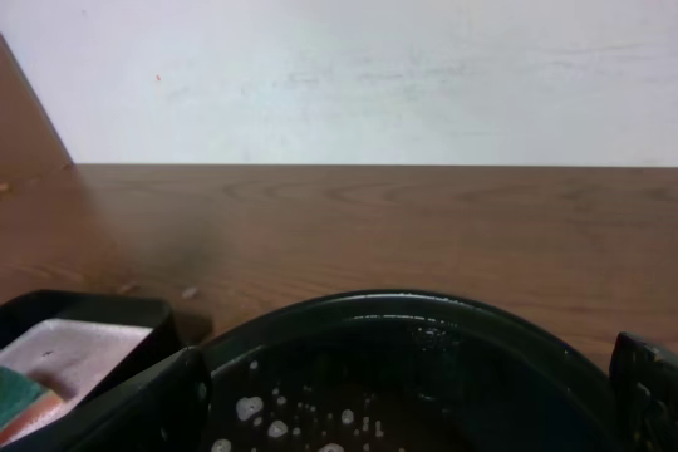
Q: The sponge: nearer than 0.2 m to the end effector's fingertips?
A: No
